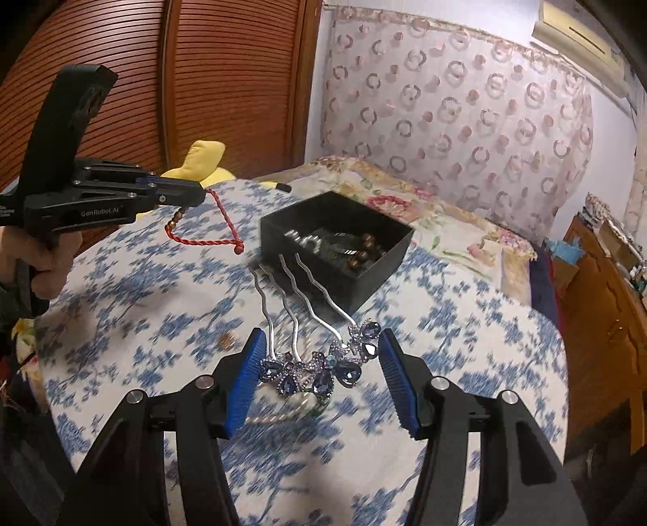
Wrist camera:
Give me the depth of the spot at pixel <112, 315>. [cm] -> 20.0 cm or so.
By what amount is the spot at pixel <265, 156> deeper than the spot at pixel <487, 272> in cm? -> It's 36.1 cm deeper.
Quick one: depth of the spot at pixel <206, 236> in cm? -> Somewhere near 32.2 cm.
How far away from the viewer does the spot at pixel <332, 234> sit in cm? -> Depth: 35.0 cm.
